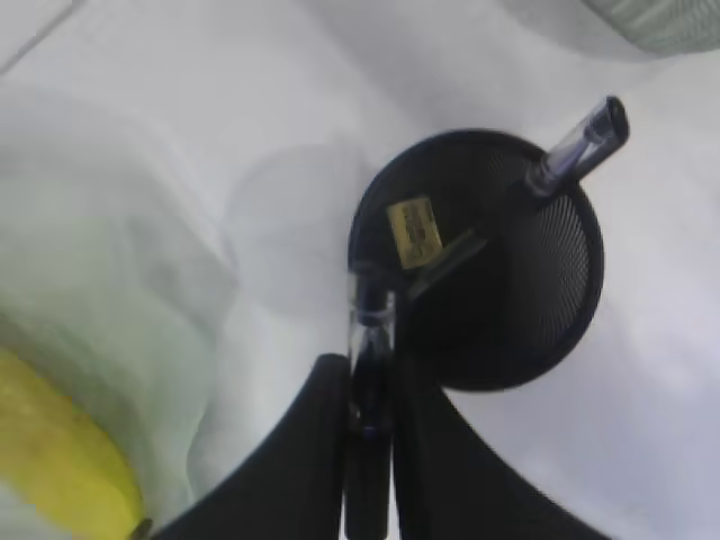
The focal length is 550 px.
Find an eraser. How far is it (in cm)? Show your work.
Pixel: (414, 230)
Endpoints: (393, 239), (437, 227)
Apparent size = sqrt((437 - 393)**2 + (239 - 227)**2) = 46 px
True size ~ 2.1 cm
Distance = focal length * true size / apparent size = 550 * 2.1 / 46 = 25.1 cm
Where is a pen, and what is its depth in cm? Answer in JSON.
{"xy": [370, 309], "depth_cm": 10.6}
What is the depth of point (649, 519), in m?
0.28
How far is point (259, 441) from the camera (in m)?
0.27
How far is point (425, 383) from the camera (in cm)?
10.3
